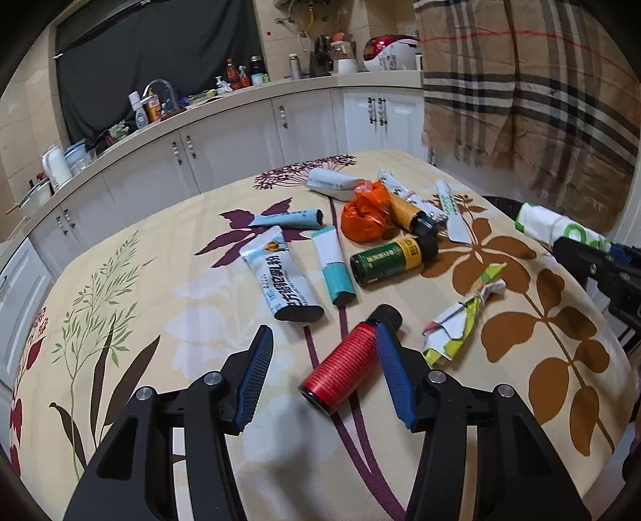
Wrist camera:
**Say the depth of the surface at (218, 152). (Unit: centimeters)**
95.7 centimeters.

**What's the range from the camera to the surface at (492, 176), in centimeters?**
52.2 centimeters.

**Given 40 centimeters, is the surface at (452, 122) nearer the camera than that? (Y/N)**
N.

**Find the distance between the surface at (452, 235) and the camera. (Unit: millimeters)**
206 millimeters.

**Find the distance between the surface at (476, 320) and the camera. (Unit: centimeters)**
14.3 centimeters.

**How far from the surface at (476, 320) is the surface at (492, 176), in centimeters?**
59.4 centimeters.

